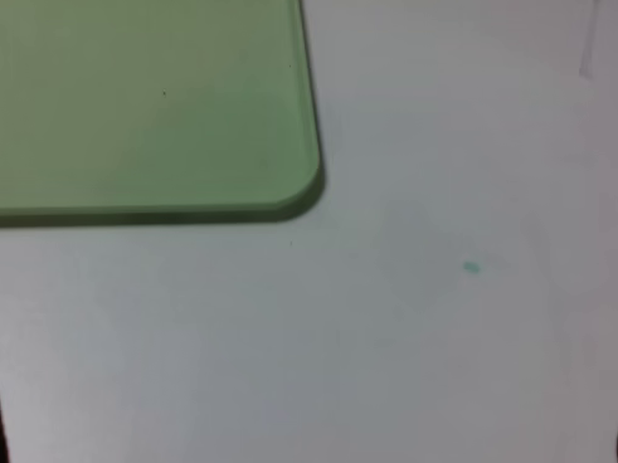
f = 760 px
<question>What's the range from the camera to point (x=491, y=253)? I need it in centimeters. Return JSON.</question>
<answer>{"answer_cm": 42.7}</answer>
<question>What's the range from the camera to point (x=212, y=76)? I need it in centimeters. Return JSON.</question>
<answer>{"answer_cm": 46.6}</answer>
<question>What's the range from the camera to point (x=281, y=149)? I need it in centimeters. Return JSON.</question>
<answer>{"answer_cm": 44.3}</answer>
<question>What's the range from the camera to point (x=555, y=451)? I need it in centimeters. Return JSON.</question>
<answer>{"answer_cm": 37.4}</answer>
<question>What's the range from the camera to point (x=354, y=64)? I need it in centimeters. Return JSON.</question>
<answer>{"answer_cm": 48.9}</answer>
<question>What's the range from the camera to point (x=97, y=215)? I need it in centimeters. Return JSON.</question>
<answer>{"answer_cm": 40.8}</answer>
